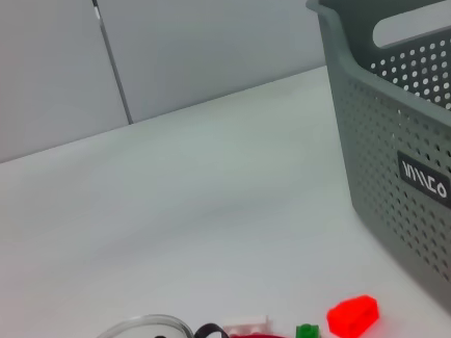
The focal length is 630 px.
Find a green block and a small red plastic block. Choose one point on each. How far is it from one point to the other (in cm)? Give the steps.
Green block: pixel (308, 336), depth: about 43.6 cm
Small red plastic block: pixel (353, 315), depth: about 44.0 cm
Gap across the image: about 3.5 cm
Depth gap = 44.0 - 43.6 = 0.4 cm
Total distance = sqrt(gap across the image^2 + depth gap^2) = sqrt(3.5^2 + 0.4^2) = 3.5 cm
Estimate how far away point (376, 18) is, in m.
0.548
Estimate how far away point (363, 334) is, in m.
0.443
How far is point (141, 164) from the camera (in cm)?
78.0
